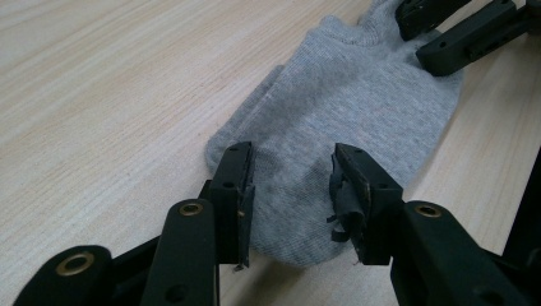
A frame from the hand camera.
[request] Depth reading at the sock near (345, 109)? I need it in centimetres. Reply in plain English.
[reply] Its depth is about 11.9 centimeters.
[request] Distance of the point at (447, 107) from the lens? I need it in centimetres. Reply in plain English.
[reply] It's about 14.0 centimeters away.
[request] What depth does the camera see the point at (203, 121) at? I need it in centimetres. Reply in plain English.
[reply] 13.1 centimeters or so.
